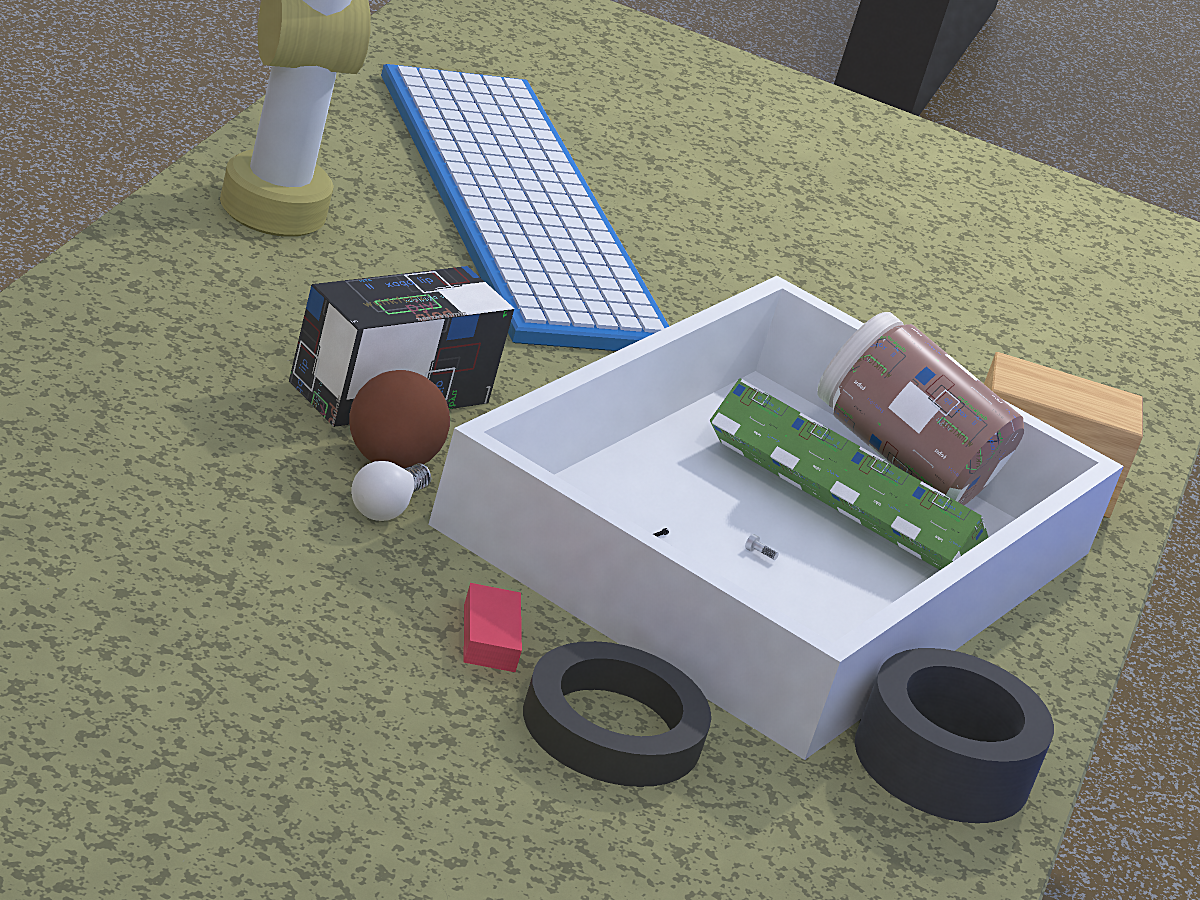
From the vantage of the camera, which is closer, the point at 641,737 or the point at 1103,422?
the point at 641,737

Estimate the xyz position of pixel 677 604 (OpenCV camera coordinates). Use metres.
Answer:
(0.048, 0.095, 1.839)

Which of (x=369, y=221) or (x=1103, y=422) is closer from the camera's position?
(x=1103, y=422)

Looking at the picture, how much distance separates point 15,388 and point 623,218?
624mm

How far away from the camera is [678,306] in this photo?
7.528 ft

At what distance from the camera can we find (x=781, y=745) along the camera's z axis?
182.5 centimetres

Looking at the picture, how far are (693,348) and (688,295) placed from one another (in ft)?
0.677

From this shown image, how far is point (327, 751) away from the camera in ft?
5.589

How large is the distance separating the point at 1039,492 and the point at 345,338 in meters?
0.513

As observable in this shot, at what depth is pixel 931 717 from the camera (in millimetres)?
1880

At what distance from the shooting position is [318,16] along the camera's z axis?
214.9 centimetres

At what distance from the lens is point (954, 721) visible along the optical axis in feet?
6.169

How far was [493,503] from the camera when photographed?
1.900 metres

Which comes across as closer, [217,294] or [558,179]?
[217,294]

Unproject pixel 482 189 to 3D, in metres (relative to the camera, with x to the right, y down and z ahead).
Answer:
(-0.093, -0.205, 2.342)

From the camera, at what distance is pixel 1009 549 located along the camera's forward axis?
77.13 inches

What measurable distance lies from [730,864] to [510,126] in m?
0.917
